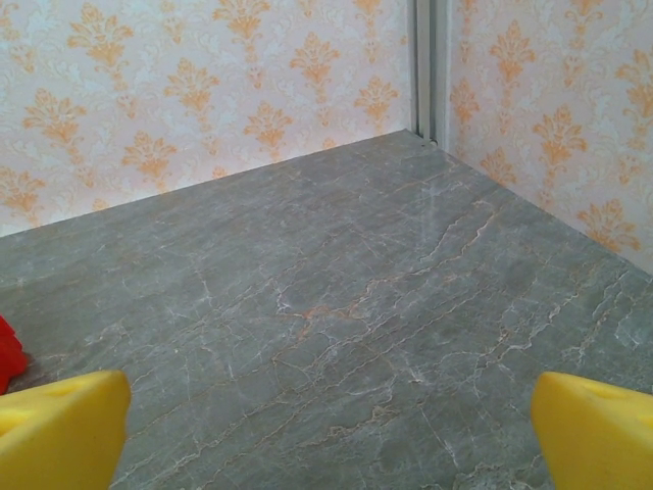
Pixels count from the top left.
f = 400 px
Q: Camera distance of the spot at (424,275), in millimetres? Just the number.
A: 278
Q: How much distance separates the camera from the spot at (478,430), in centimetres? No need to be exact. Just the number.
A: 18
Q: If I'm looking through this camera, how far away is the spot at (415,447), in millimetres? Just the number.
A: 182
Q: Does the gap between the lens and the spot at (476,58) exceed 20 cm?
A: yes
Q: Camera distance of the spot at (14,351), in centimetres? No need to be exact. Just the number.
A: 25
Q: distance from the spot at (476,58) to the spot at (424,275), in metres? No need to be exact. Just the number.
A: 0.28
